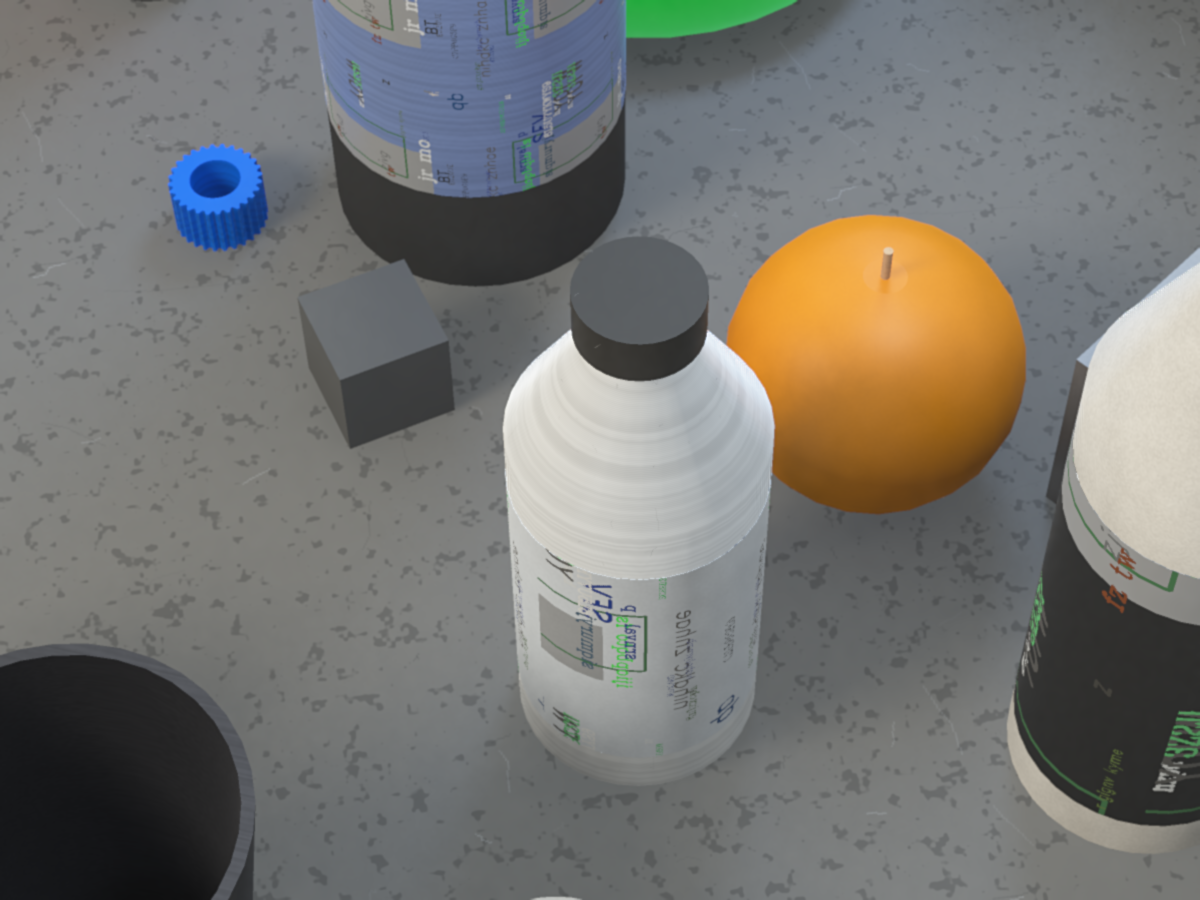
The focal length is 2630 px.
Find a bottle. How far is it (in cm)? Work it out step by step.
Pixel: (638, 523)
Edge pixels: (508, 511), (768, 511)
Apparent size = 768 - 508 = 260 px
Physical size ≈ 6.1 cm
Depth = focal length × physical size / apparent size = 2630 × 6.1 / 260 = 61.7 cm
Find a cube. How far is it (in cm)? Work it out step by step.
Pixel: (377, 353)
Edge pixels: (350, 278), (406, 427)
Apparent size = √((406 - 350)² + (427 - 278)²) = 159 px
Physical size ≈ 4.5 cm
Depth = focal length × physical size / apparent size = 2630 × 4.5 / 159 = 74.4 cm
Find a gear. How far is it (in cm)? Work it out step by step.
Pixel: (218, 197)
Edge pixels: (208, 148), (228, 246)
Apparent size = √((228 - 208)² + (246 - 148)²) = 100 px
Physical size ≈ 3.0 cm
Depth = focal length × physical size / apparent size = 2630 × 3.0 / 100 = 78.9 cm
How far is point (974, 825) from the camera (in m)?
0.674
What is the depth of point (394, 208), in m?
0.761
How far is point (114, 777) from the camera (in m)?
0.617
